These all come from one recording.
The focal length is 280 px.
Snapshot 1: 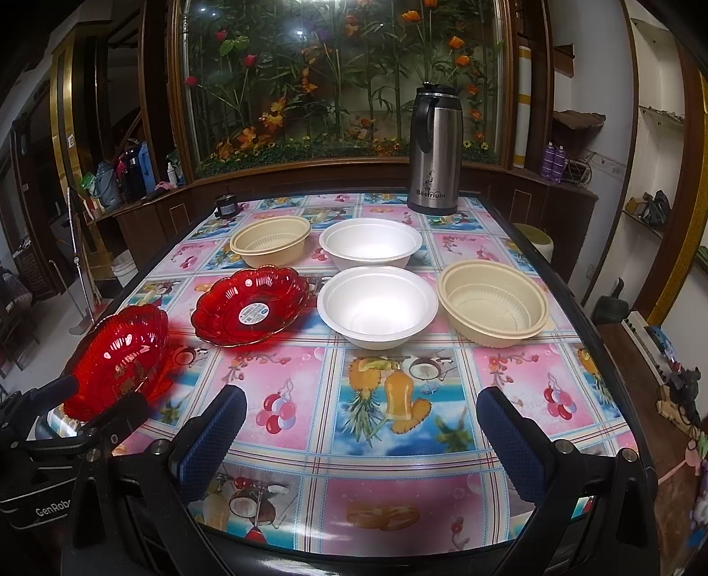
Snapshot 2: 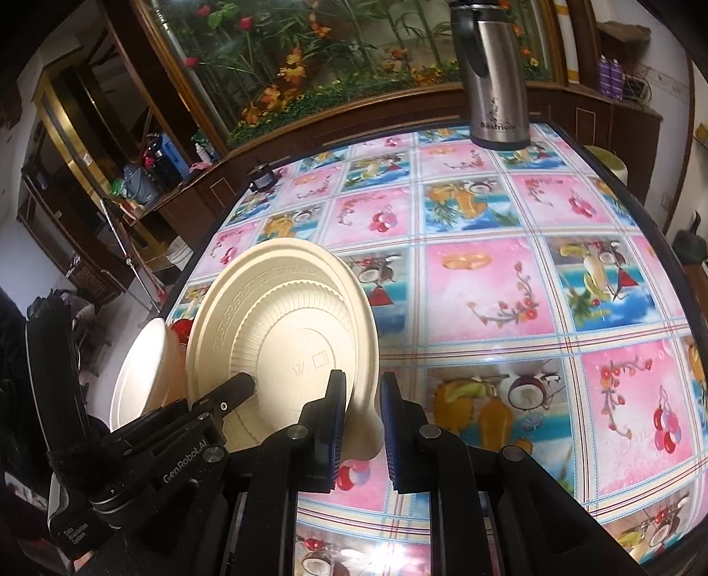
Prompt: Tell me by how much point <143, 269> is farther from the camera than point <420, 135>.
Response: 48.7 inches

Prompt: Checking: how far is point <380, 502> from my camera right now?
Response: 6.3 inches

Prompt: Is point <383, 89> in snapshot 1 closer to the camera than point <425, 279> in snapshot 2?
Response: no

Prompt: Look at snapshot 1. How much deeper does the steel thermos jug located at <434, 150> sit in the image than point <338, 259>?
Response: 6.2 inches

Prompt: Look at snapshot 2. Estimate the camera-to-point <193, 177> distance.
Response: 51.9 inches

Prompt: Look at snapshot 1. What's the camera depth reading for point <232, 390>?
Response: 3.8 inches

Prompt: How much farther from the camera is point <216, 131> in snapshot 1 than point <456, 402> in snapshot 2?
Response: 42.4 inches

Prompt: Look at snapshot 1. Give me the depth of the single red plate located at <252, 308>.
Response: 14.4 inches

